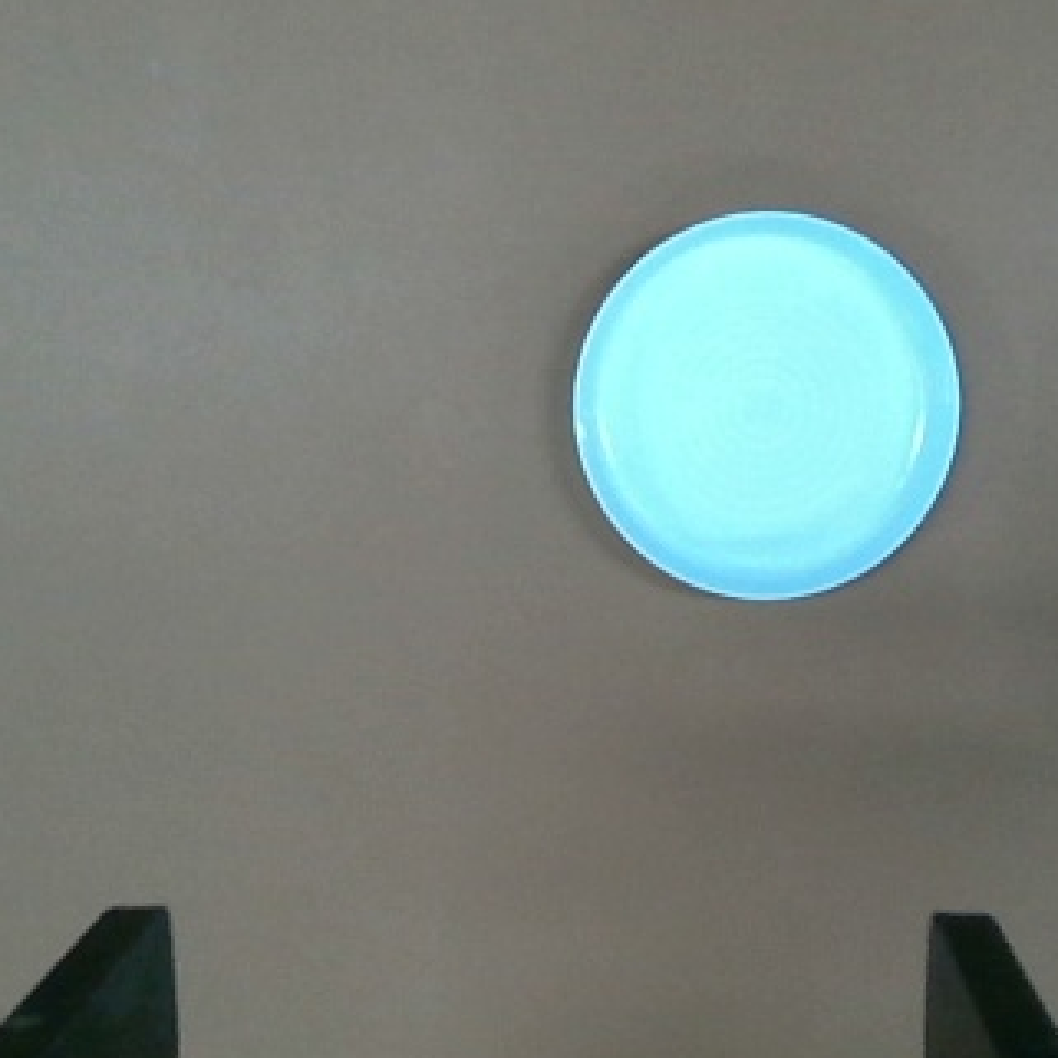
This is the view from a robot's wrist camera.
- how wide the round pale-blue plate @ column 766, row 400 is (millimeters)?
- 188 millimeters
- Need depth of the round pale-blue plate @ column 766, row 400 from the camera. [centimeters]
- 62.7 centimeters
